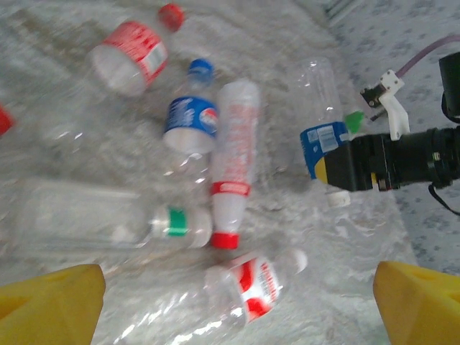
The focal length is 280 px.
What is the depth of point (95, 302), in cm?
9.0
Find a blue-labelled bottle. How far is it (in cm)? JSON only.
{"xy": [190, 131], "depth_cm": 29.4}
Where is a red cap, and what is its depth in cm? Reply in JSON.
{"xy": [221, 240], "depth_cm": 31.5}
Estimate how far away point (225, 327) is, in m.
0.31
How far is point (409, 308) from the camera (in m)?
0.07
